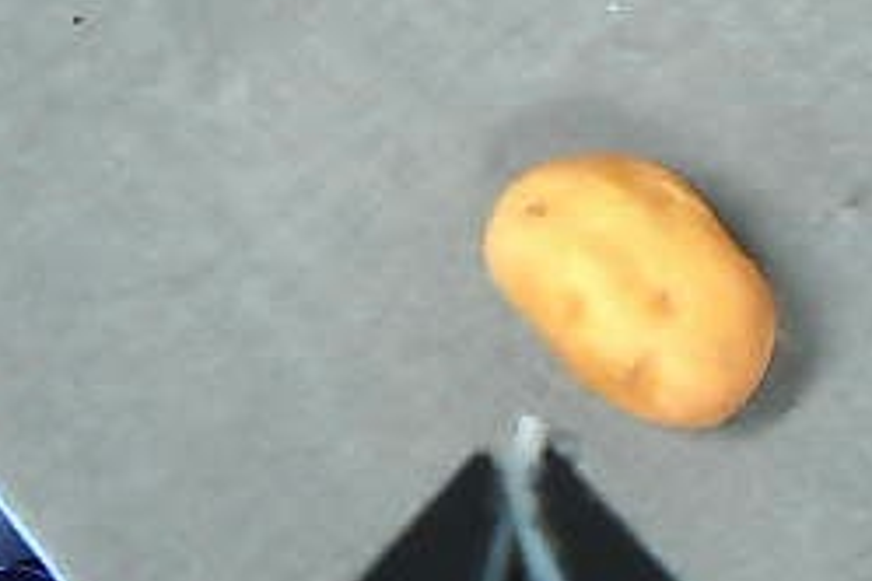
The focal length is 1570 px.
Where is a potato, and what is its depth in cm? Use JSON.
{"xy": [607, 250], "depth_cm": 43.7}
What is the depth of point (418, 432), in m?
0.473
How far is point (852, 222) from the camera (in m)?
0.493
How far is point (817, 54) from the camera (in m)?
0.514
